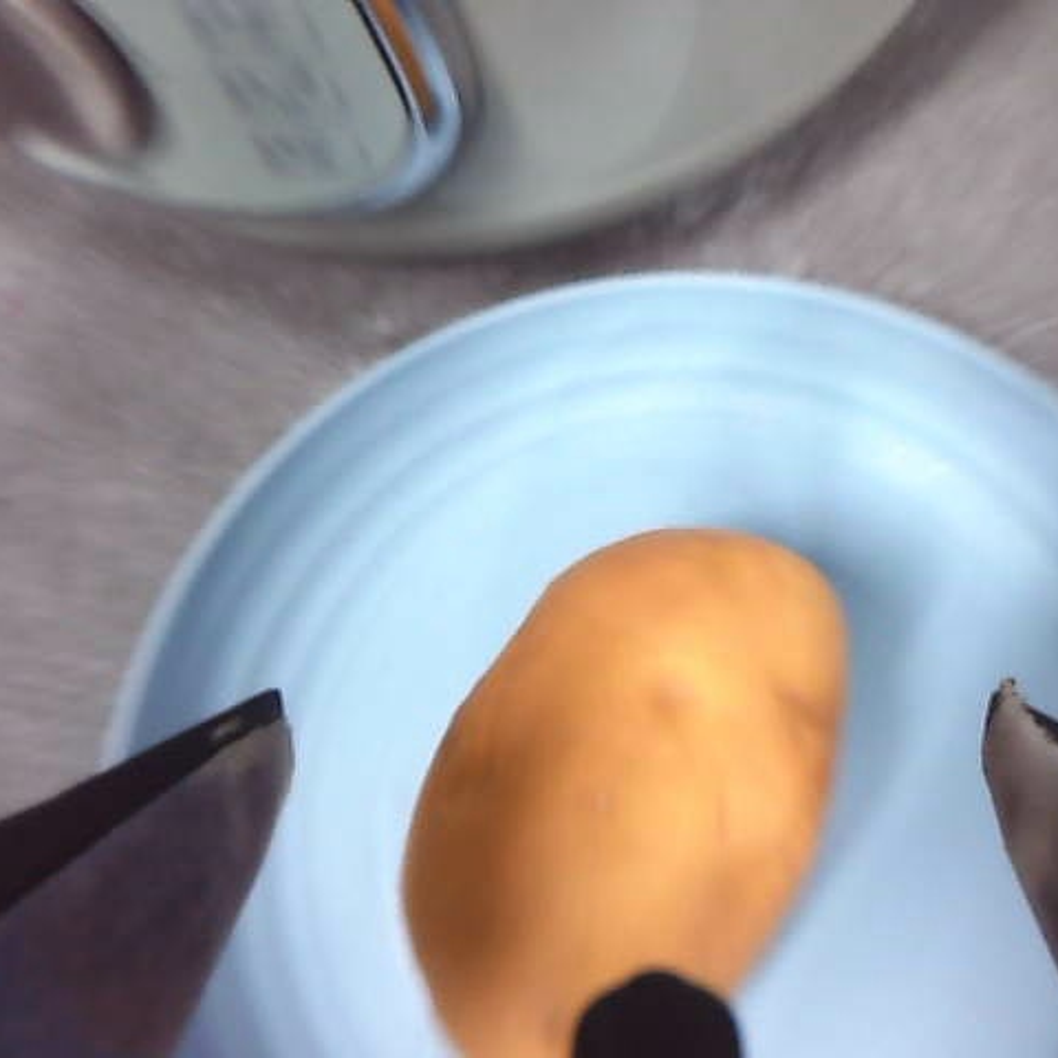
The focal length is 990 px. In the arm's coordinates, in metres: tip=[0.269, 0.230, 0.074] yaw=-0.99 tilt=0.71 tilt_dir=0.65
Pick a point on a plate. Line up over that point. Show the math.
Plate: at (977, 530)
Going straight down, the gripper lands at: (641, 722)
Offset right in the picture ≈ 0.063 m
Offset up in the picture ≈ 0.045 m
Picture right, in the arm's axes = (cos(yaw), sin(yaw)) = (cos(-0.99), sin(-0.99)) = (0.549, -0.836)
Picture up, in the arm's axes = (-sin(yaw), cos(yaw)) = (0.836, 0.549)
Move = offset right * picture right + offset up * picture up = 0.063 * (0.549, -0.836) + 0.045 * (0.836, 0.549) = (0.072, -0.028) m
Goal = tip + move = (0.269, 0.230) + (0.072, -0.028) = (0.341, 0.202) m
Distance to move = sqrt(0.072^2 + (-0.028)^2) = 0.077 m
Lined up before the move (within 0.02 m)? 0.077 >= 0.02, so no
